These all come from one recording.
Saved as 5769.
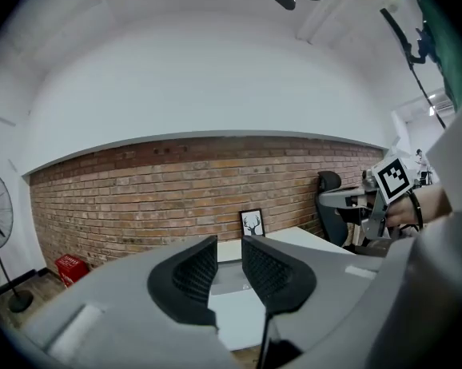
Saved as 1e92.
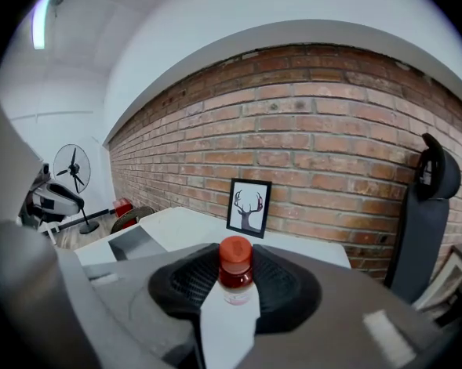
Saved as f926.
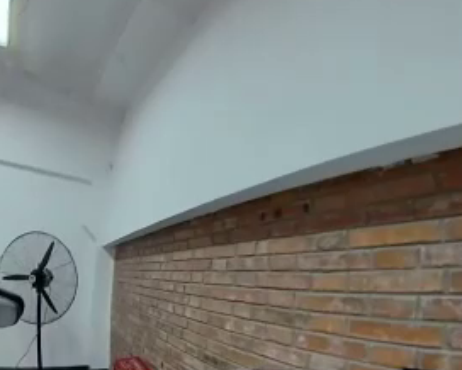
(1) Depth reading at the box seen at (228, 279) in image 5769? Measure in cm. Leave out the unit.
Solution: 43.4
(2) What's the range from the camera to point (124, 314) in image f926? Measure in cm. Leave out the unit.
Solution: 199.6
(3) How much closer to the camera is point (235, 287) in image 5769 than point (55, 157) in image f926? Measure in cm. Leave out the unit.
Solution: 231.2
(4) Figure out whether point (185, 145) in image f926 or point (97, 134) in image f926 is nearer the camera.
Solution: point (185, 145) in image f926
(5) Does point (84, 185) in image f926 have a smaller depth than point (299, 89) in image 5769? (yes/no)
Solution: No.
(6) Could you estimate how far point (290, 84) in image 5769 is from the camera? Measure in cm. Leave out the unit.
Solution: 69.2
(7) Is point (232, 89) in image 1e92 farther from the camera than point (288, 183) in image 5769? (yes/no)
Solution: No.
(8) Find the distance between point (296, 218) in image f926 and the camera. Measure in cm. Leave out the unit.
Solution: 79.9
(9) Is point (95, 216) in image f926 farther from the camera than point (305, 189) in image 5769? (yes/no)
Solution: Yes.
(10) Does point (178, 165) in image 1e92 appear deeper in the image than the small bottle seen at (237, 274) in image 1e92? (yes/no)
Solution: Yes.
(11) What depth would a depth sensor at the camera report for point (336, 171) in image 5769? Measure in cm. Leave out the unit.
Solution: 93.5
